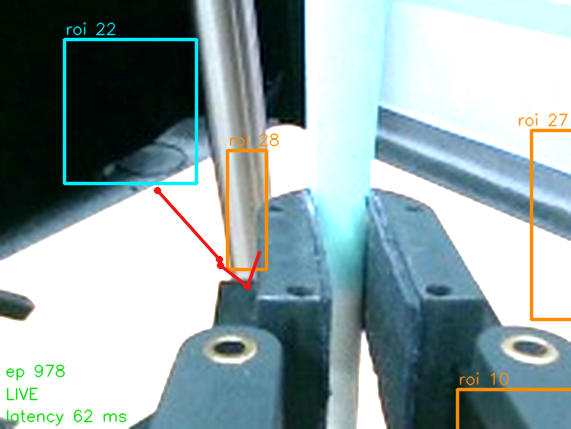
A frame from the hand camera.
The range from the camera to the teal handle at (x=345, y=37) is 86 mm.
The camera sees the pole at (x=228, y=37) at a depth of 186 mm.
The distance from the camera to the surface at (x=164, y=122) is 1875 mm.
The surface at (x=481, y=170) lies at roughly 1774 mm from the camera.
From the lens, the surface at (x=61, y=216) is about 1706 mm away.
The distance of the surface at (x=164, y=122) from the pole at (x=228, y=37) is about 1734 mm.
